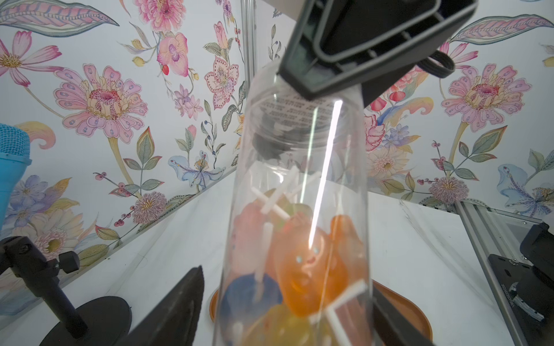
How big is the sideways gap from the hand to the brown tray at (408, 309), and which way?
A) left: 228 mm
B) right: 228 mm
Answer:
B
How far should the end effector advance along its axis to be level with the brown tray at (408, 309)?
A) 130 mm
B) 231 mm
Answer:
A
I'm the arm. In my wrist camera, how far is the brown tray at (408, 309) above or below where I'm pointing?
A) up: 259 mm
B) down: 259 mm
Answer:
B
